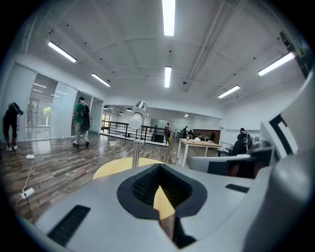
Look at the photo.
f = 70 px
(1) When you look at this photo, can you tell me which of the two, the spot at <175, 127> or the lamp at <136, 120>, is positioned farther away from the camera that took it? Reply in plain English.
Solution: The spot at <175, 127>, it's more distant.
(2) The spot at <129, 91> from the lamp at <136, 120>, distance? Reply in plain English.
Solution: About 4.91 meters apart.
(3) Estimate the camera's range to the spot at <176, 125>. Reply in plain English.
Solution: Roughly 5.52 meters from the viewpoint.
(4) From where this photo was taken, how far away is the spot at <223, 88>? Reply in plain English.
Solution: Roughly 2.51 meters.
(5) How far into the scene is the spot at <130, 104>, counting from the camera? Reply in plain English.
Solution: Roughly 4.31 meters.
